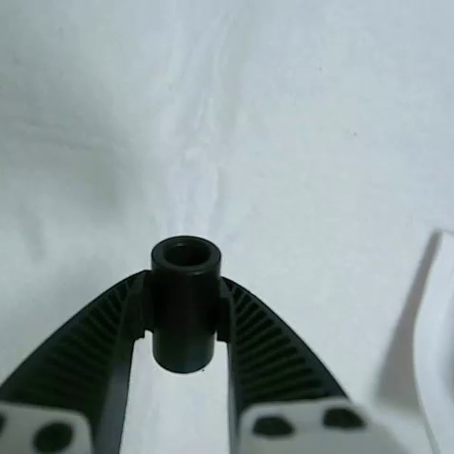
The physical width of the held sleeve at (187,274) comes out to 21 millimetres.
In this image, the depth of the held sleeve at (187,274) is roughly 118 millimetres.
